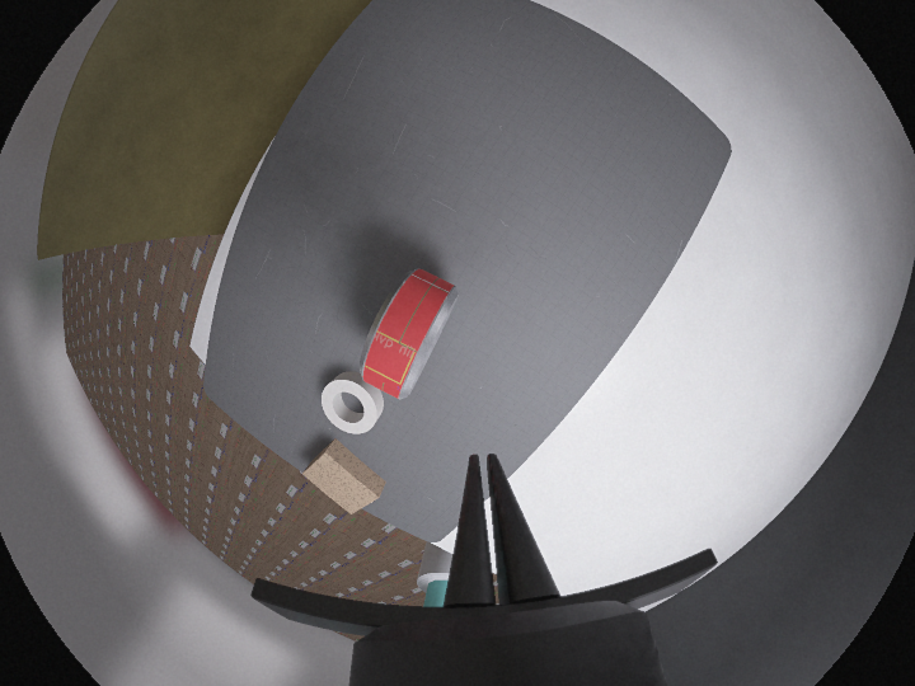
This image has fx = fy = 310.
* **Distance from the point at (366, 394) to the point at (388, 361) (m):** 0.099
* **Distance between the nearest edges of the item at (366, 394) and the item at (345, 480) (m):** 0.032
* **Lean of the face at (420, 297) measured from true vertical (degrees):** 40
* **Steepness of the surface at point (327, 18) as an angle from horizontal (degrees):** 90
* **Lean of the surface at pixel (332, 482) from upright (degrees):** 90
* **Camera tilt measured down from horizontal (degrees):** 71
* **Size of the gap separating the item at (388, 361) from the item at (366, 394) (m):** 0.035
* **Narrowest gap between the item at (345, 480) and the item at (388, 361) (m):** 0.119
